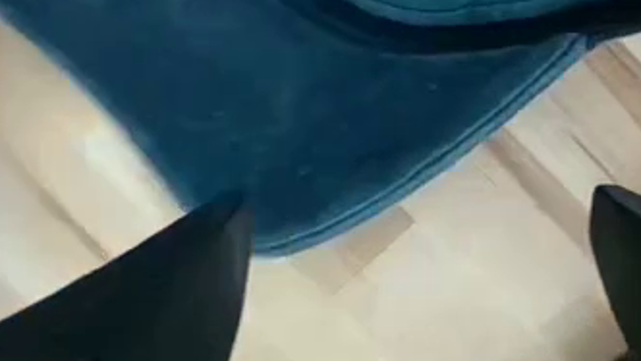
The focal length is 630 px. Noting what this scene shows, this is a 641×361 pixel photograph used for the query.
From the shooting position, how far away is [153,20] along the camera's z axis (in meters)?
0.201

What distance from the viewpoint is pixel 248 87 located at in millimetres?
200

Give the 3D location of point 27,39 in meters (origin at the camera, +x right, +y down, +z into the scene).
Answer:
(-0.095, -0.046, 0.209)

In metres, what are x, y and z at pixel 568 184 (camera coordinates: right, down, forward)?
(0.080, 0.001, 0.197)

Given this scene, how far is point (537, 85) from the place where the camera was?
0.484ft

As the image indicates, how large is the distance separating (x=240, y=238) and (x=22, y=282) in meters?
0.186

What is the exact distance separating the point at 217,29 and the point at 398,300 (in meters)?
0.109

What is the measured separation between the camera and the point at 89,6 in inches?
7.96

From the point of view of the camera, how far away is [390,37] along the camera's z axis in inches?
6.94

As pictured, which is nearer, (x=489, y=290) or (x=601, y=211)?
(x=601, y=211)

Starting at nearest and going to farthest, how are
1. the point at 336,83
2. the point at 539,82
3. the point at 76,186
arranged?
the point at 539,82
the point at 336,83
the point at 76,186

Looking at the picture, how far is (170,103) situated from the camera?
0.683 feet

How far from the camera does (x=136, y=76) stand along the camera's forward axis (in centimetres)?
20.8

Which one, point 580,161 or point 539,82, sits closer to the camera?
point 539,82

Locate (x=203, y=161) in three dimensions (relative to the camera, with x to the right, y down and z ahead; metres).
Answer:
(-0.038, -0.007, 0.210)

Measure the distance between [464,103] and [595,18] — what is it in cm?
3.9

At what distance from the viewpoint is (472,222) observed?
0.682 feet

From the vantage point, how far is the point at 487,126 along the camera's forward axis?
15.4cm

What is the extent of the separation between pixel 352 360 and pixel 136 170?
10.2 cm

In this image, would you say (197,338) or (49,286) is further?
(49,286)

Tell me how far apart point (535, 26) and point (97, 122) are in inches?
5.98

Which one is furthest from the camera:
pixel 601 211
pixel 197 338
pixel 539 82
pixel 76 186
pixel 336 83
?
pixel 76 186
